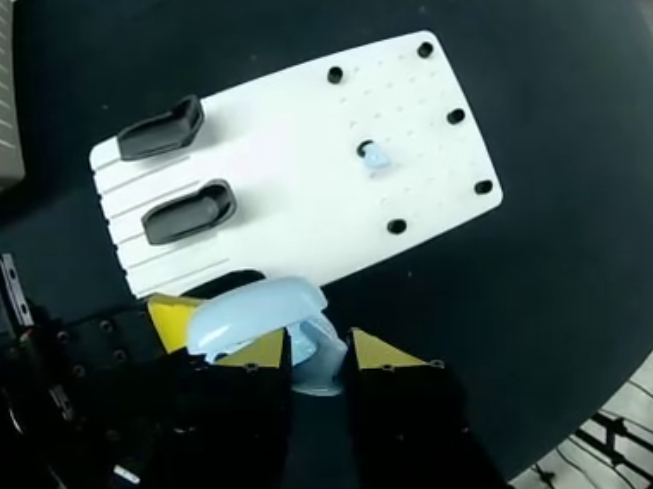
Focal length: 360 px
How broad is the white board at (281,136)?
About 15.9 cm across.

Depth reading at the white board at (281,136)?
The camera is 25.9 cm from the white board at (281,136).

